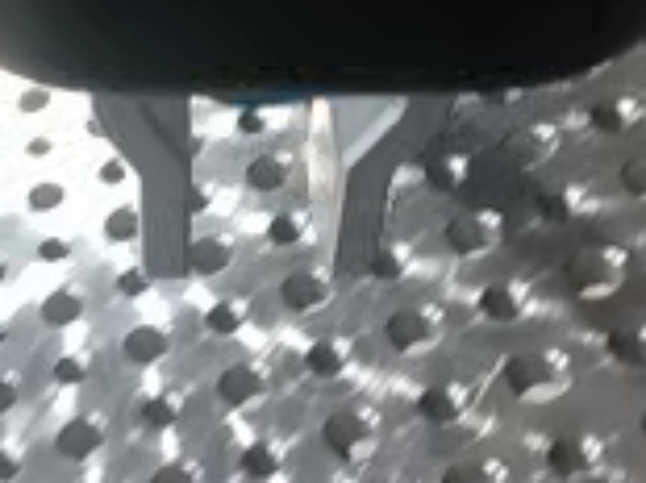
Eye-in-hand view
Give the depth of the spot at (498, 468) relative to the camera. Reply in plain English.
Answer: Maybe 185 mm.
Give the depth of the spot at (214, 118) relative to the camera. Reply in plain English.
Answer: Maybe 241 mm.
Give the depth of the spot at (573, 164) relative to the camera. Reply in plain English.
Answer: Maybe 214 mm.
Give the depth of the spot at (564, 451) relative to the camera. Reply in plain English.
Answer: Maybe 185 mm.
